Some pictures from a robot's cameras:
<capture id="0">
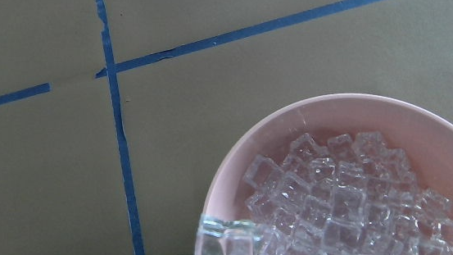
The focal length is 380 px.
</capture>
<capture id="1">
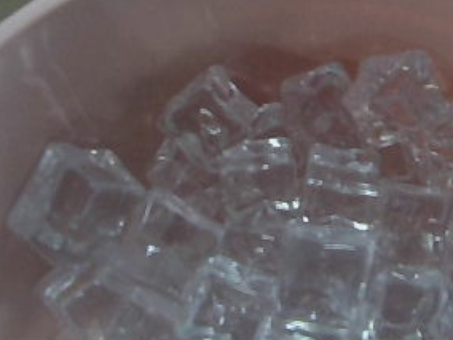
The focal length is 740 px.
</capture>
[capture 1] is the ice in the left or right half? left
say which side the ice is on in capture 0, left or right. right
